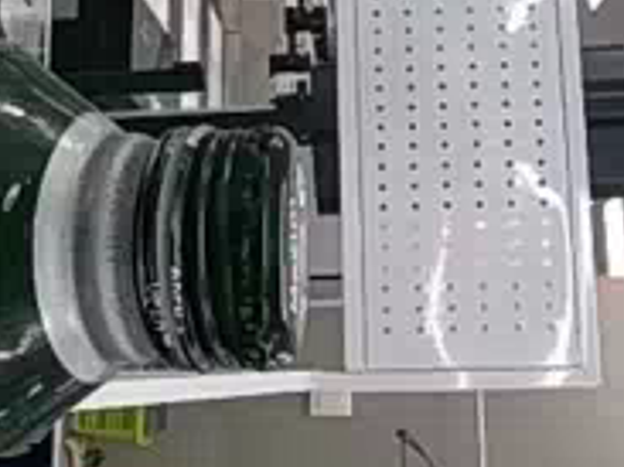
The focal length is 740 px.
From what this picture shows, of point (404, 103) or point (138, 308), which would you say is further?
point (404, 103)

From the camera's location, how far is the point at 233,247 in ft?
0.352

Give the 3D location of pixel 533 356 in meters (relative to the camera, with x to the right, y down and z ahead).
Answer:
(0.161, 0.090, 0.542)

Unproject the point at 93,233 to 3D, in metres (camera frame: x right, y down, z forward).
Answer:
(-0.032, 0.000, 0.106)

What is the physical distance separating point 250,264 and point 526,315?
475 millimetres

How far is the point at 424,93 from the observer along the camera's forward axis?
0.581 meters

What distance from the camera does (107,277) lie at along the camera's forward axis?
4.19 inches

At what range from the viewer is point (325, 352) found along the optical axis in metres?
2.238

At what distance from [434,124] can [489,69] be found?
0.061 meters

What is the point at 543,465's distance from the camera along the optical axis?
7.139 feet

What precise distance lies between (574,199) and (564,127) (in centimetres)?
5.7

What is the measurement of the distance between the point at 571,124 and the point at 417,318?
19.2cm

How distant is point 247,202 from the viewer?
0.108 metres

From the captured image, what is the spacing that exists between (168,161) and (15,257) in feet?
0.084

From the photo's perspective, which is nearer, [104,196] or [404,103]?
[104,196]

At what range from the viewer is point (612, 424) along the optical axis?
2.175 metres

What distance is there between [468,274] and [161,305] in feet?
1.543

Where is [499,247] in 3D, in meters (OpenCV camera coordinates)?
(0.140, 0.010, 0.559)

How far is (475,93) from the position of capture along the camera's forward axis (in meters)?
0.579

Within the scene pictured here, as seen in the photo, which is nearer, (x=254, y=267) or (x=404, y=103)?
(x=254, y=267)

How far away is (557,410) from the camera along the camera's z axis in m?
2.196
